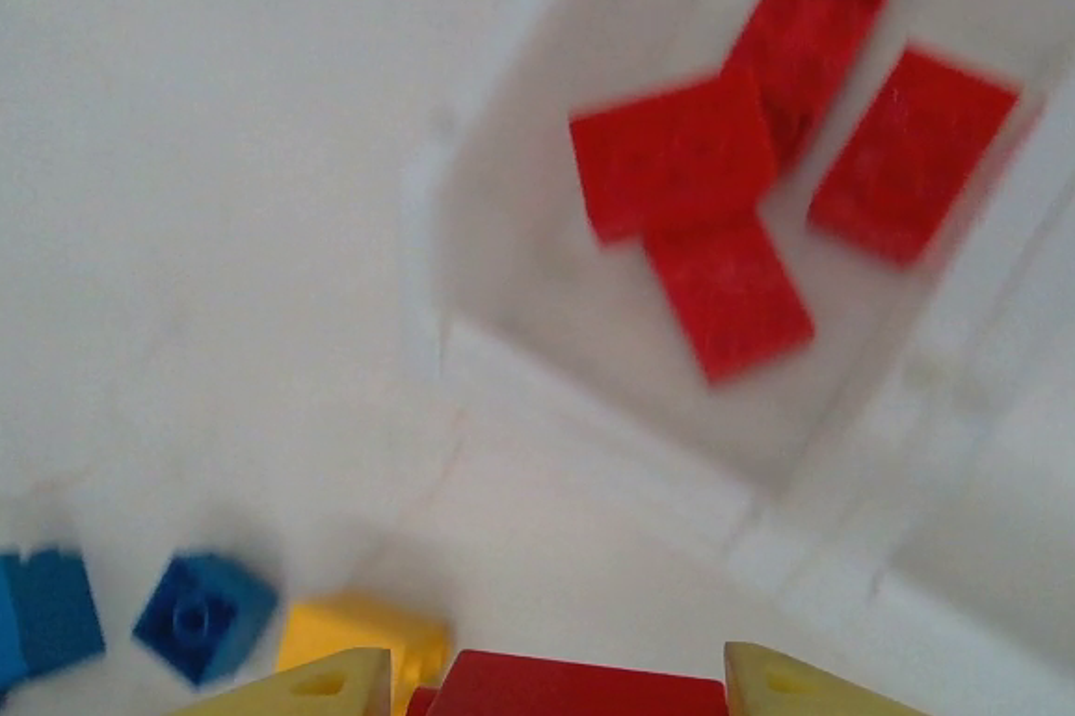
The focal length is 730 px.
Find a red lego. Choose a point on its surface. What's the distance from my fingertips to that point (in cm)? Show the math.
Where the fingertips would meet: at (553, 687), depth ≈ 9.4 cm
Red lego: at (888, 194), depth ≈ 18.5 cm
Forward = object depth - fingertip depth = 18.5 - 9.4 = 9.1 cm
Right of the fingertips ≈ 8.7 cm
Down from the fingertips ≈ -9.3 cm
Straight-line distance = sqrt(forward^2 + right^2 + down^2) = sqrt(9.1^2 + 8.7^2 + (-9.3)^2) = 15.7 cm
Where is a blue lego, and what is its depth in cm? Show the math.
Pixel: (205, 616)
Edge pixels: (156, 589), (253, 645)
Size in the image = sqrt((253 - 156)^2 + (645 - 589)^2) = 112 px
True size ≈ 3.5 cm
Distance = focal length * true size / size in the image = 730 * 3.5 / 112 = 22.8 cm
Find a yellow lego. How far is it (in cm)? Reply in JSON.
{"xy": [350, 620], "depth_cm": 20.9}
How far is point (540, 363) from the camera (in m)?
0.187
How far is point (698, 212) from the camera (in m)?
0.192
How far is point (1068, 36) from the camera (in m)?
0.199
